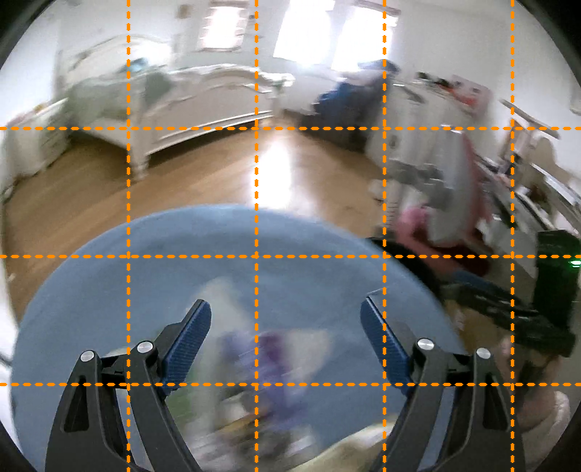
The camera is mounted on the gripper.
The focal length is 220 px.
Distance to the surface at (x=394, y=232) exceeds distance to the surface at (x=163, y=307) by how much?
Estimated 0.658 meters.
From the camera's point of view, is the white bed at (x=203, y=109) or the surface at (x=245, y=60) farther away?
The surface at (x=245, y=60) is further.
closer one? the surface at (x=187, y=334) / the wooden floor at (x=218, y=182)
The surface at (x=187, y=334) is the nearer one.
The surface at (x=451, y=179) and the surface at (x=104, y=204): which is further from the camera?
That's the surface at (x=104, y=204).
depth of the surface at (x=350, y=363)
The surface at (x=350, y=363) sits about 0.184 meters away.
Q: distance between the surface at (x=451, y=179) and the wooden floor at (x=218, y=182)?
Somewhere around 1.258 meters.
